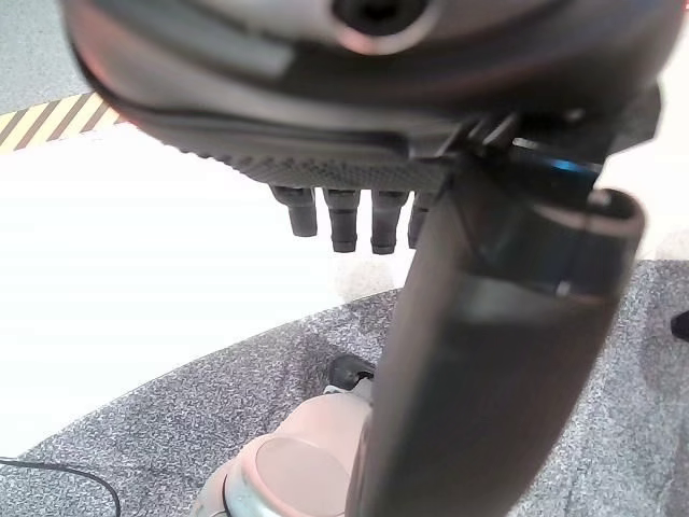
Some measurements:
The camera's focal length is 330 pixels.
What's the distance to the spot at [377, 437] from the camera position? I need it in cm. 8.8
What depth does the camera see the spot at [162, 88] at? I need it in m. 0.061
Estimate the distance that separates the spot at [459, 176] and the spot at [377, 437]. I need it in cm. 6.9
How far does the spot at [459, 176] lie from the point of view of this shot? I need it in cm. 6.3
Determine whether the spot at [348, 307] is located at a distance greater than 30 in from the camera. No
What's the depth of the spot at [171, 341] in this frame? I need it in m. 0.517
